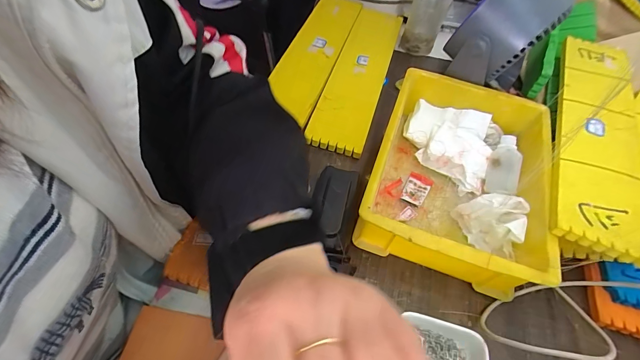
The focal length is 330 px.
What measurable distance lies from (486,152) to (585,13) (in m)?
0.336

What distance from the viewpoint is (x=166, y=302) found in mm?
308

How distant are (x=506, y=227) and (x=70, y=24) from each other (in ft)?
1.219

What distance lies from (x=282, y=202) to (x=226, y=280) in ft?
0.229

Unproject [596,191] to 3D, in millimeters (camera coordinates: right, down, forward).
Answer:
(270, 11, 319)

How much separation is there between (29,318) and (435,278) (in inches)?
13.03

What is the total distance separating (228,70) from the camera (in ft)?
0.908

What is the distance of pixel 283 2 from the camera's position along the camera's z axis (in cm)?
83.5

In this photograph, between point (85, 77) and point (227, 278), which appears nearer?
point (85, 77)

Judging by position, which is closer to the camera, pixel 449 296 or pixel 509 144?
pixel 449 296

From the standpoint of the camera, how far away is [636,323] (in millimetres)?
319

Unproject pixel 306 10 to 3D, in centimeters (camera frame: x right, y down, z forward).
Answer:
(-3.4, -43.1, 83.4)

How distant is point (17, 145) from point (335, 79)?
39.8 cm

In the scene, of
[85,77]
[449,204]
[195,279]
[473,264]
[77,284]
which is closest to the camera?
[85,77]

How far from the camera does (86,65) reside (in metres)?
0.166

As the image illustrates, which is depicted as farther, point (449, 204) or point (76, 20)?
point (449, 204)

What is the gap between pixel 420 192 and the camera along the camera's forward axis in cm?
39.5

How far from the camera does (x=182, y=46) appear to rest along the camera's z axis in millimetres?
247

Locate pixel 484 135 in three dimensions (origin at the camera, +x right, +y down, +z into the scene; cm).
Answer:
(21.5, -5.8, 42.6)

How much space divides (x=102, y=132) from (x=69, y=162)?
28 mm

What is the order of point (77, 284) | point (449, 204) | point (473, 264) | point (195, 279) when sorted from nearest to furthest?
point (77, 284) → point (473, 264) → point (195, 279) → point (449, 204)

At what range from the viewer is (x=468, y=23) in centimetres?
42.0

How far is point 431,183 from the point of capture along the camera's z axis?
0.410 m
